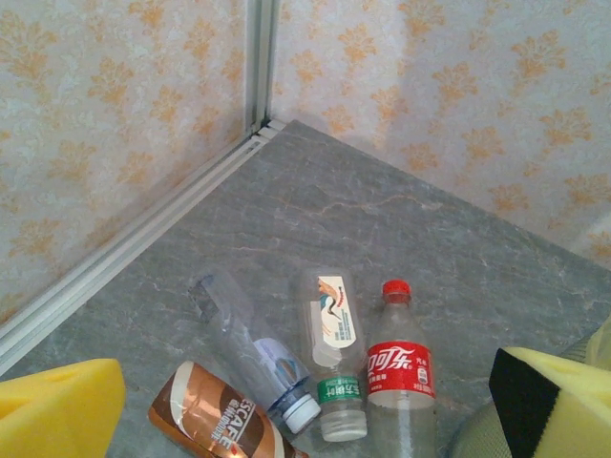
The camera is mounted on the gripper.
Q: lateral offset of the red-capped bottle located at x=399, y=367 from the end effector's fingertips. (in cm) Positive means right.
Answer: +8.6
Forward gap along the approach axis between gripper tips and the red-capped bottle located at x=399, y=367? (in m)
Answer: 0.185
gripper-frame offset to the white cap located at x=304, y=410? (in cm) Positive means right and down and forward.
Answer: (-0.1, +21.2, +15.6)
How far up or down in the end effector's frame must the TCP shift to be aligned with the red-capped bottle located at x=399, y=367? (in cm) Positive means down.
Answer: +19.1
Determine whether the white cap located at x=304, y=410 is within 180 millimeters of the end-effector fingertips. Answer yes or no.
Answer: No.
